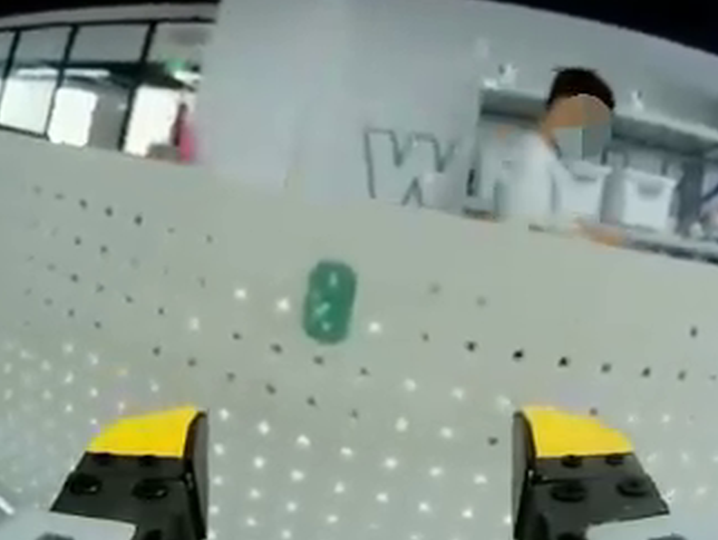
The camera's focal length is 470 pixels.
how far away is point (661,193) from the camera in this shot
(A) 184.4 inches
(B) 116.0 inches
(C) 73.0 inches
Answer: C
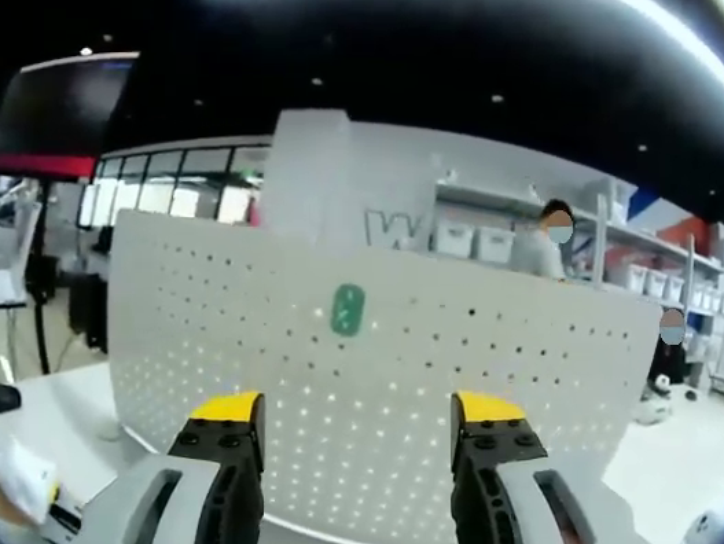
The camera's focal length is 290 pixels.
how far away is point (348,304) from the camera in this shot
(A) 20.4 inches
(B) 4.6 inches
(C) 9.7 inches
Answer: C
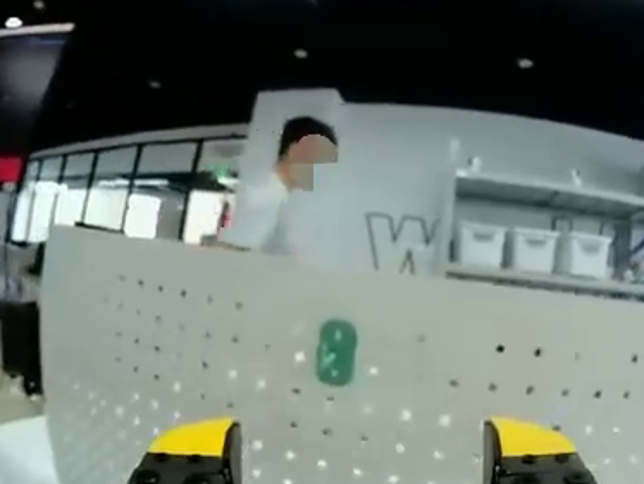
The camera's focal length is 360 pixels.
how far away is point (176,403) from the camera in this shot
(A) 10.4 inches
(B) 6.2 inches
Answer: A
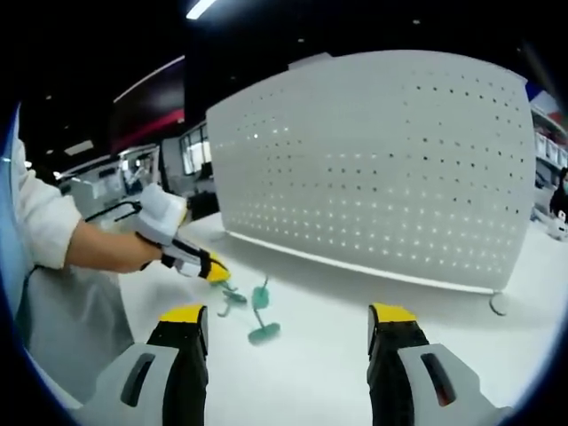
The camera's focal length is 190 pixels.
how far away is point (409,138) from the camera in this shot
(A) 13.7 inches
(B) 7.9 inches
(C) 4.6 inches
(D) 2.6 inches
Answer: B
